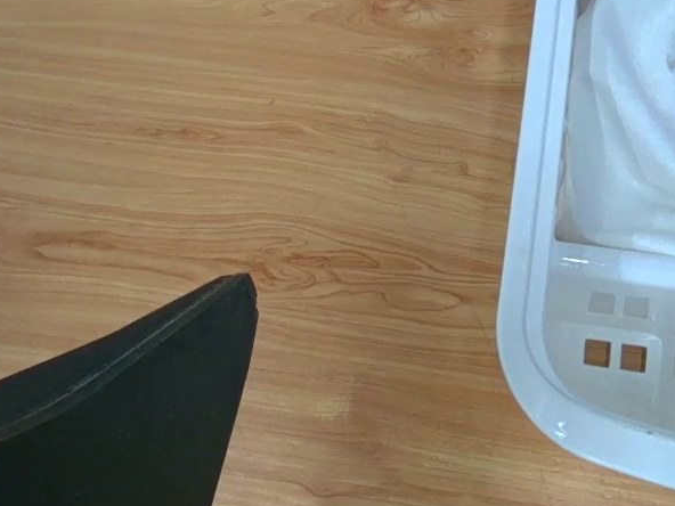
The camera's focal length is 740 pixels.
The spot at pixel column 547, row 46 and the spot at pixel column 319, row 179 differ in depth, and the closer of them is the spot at pixel column 547, row 46.
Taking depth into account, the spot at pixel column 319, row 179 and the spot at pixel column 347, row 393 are 0.129 metres apart.
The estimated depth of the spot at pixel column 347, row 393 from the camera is 0.420 metres.
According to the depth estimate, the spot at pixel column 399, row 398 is 0.414 metres from the camera.
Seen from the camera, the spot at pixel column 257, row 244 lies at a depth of 0.451 metres.
